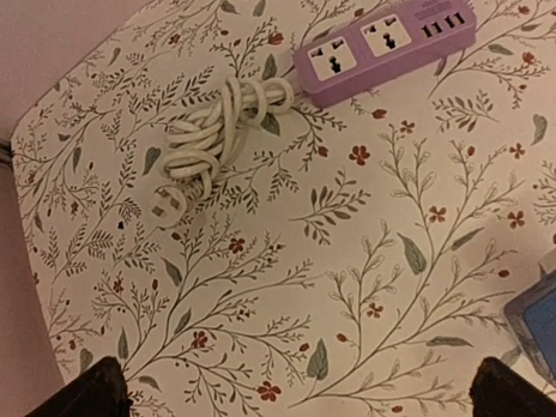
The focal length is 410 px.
If the purple power strip were slid straight up to the top edge of the photo, would it still be in the right half?
(A) no
(B) yes

(B) yes

With columns numbered from the left edge, is the column shift that would bring the purple power strip to the centre positive or negative?
(A) negative
(B) positive

(A) negative

